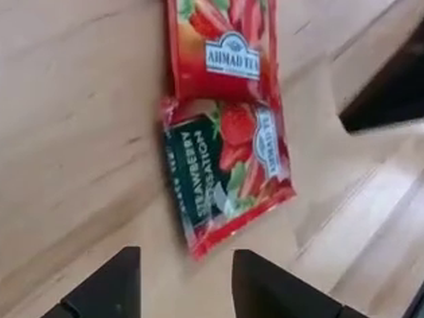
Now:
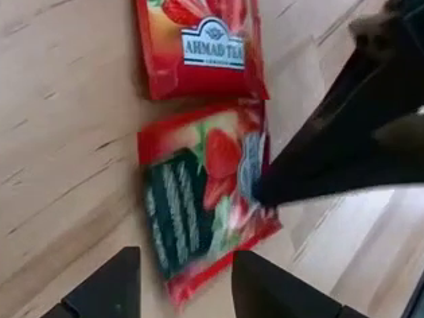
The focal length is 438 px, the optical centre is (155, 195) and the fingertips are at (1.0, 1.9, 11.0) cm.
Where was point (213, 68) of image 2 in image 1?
[231, 76]
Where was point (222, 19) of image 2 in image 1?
[242, 34]
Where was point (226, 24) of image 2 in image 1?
[245, 39]
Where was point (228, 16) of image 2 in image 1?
[247, 32]
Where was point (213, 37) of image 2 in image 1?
[233, 49]
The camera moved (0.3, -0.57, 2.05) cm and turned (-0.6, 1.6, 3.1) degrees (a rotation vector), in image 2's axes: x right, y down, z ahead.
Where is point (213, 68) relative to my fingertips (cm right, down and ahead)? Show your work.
Same point in image 1: (231, 76)
Lens distortion: small
With the camera's turn undone = (231, 76) rotated by (0.6, -1.6, -3.1) degrees = (212, 68)
Parallax in x = 212 - 213 = -1 px, too small to triangulate
Depth ≈ 15.6 cm
Right of the camera = (x - centre x) * depth / focal length = (213 - 155) * 15.6 / 438 = 2.1 cm
Down from the camera = (y - centre y) * depth / focal length = (68 - 195) * 15.6 / 438 = -4.5 cm
From the fingertips = (right, down, depth) - fingertips = (2.1, -4.5, 15.6) - (1.0, 1.9, 11.0) = (1.1, -6.4, 4.6) cm
Would closing now pinch that exact spot? no
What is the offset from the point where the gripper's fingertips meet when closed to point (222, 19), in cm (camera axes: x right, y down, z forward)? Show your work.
Same point in image 1: (242, 34)
Lens distortion: small
With the camera's turn undone = (242, 34) rotated by (0.6, -1.6, -3.1) degrees = (221, 25)
Parallax in y = 25 - 19 = 6 px, too small to triangulate
Depth ≈ 16.0 cm
Right of the camera = (x - centre x) * depth / focal length = (222 - 155) * 16.0 / 438 = 2.4 cm
Down from the camera = (y - centre y) * depth / focal length = (19 - 195) * 16.0 / 438 = -6.4 cm
From the fingertips = (right, down, depth) - fingertips = (2.4, -6.4, 16.0) - (1.0, 1.9, 11.0) = (1.4, -8.3, 5.0) cm
Would closing now pinch that exact spot? no
